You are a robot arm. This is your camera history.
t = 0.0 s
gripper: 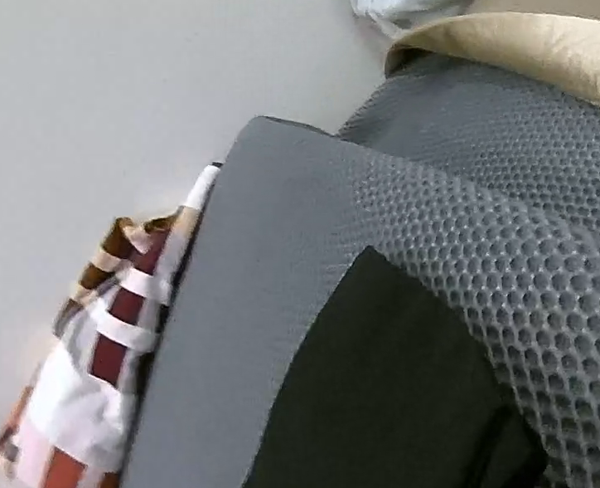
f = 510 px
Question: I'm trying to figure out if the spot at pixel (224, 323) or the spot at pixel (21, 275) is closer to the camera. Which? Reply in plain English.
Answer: The spot at pixel (224, 323), I think.

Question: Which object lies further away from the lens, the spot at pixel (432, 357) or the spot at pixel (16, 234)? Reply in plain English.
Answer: The more distant is the spot at pixel (16, 234).

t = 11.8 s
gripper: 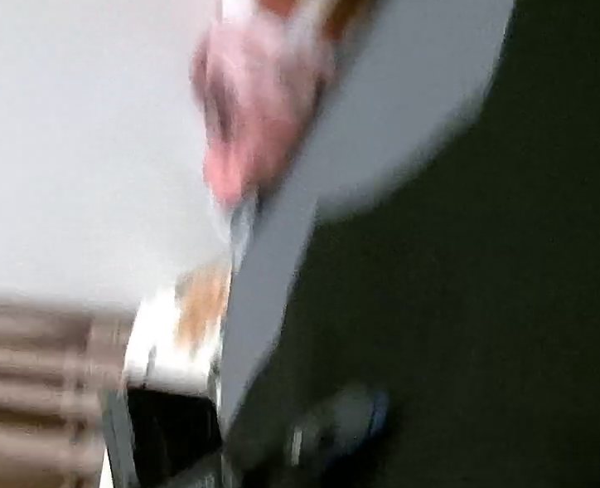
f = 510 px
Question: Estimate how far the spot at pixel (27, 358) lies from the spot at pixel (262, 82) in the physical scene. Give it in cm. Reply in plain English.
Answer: I'd say 104.0 centimeters.

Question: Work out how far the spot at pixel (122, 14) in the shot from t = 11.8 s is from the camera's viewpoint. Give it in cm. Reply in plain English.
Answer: Maybe 64.9 centimeters.

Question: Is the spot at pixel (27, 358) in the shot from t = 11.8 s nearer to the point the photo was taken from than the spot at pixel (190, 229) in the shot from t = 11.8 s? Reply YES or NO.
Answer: NO.

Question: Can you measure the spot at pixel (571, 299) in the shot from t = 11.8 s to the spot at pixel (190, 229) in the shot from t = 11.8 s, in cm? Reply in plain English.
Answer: My estimate is 93.6 centimeters.

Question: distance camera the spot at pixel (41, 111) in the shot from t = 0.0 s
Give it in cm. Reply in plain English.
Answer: I'd say 60.3 centimeters.

